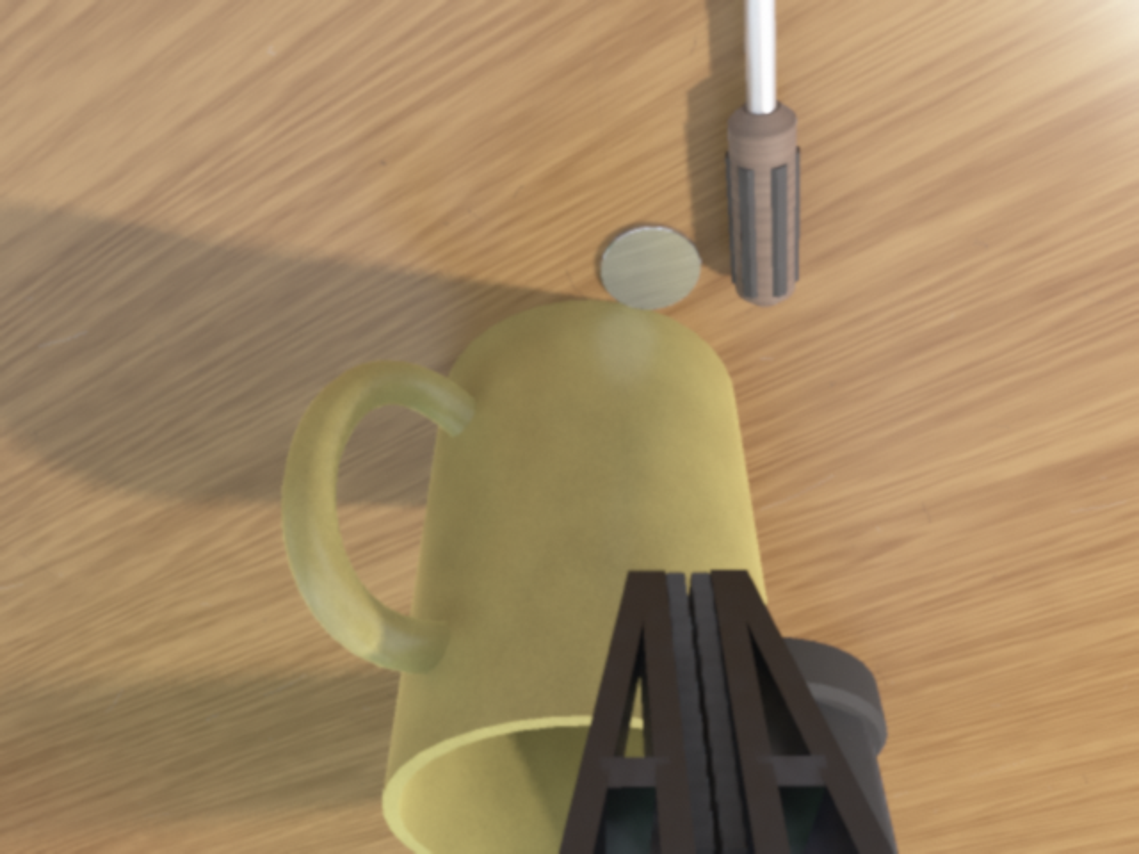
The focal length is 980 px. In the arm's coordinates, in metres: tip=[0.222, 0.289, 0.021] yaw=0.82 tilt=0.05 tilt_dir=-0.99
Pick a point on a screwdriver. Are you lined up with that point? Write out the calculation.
Screwdriver: at (762, 173)
Going straight down, the gripper lands at: (644, 127)
Gap right in the image ≈ 0.023 m
Gap up in the image ≈ -0.003 m
Image right, in the arm's axes = (cos(yaw), sin(yaw)) = (cos(0.82), sin(0.82)) = (0.682, 0.731)
Image up, in the arm's axes = (-sin(yaw), cos(yaw)) = (-0.731, 0.682)
Move = gap right × image right + gap up × image up = 0.023 × (0.682, 0.731) + (-0.003) × (-0.731, 0.682) = (0.018, 0.015) m
Goal = tip + move = (0.222, 0.289) + (0.018, 0.015) = (0.240, 0.304) m
Distance to move = √(0.018² + 0.015²) = 0.023 m
Lined up (within 0.02 m)? 0.023 ≥ 0.02, so no
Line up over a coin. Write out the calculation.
Coin: at (650, 265)
Going straight down, the gripper lands at: (644, 127)
Gap right in the image ≈ 0.003 m
Gap up in the image ≈ -0.034 m
Image right, in the arm's axes = (cos(yaw), sin(yaw)) = (cos(0.82), sin(0.82)) = (0.682, 0.731)
Image up, in the arm's axes = (-sin(yaw), cos(yaw)) = (-0.731, 0.682)
Move = gap right × image right + gap up × image up = 0.003 × (0.682, 0.731) + (-0.034) × (-0.731, 0.682) = (0.027, -0.021) m
Goal = tip + move = (0.222, 0.289) + (0.027, -0.021) = (0.249, 0.268) m
Distance to move = √(0.027² + (-0.021)²) = 0.034 m
Already lined up (within 0.02 m)? 0.034 ≥ 0.02, so no
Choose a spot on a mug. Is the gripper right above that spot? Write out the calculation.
Mug: at (522, 550)
Going straight down, the gripper lands at: (644, 127)
Gap right in the image ≈ -0.024 m
Gap up in the image ≈ -0.047 m
Image right, in the arm's axes = (cos(yaw), sin(yaw)) = (cos(0.82), sin(0.82)) = (0.682, 0.731)
Image up, in the arm's axes = (-sin(yaw), cos(yaw)) = (-0.731, 0.682)
Move = gap right × image right + gap up × image up = -0.024 × (0.682, 0.731) + (-0.047) × (-0.731, 0.682) = (0.018, -0.050) m
Goal = tip + move = (0.222, 0.289) + (0.018, -0.050) = (0.240, 0.239) m
Distance to move = √(0.018² + (-0.050)²) = 0.053 m
Lined up (within 0.02 m)? 0.053 ≥ 0.02, so no
